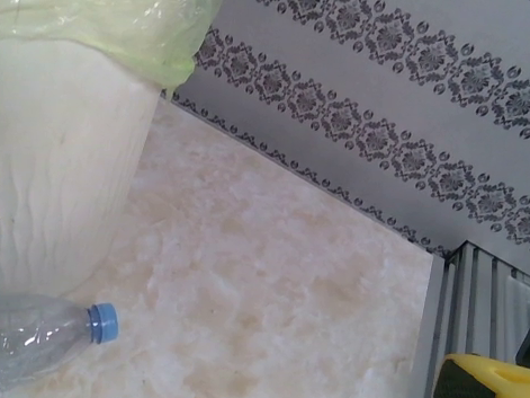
The sideways direction that takes the gripper toward the blue-capped bottle is left.
Direction to move the gripper sideways, toward the blue cap seen at (102, 315): left.
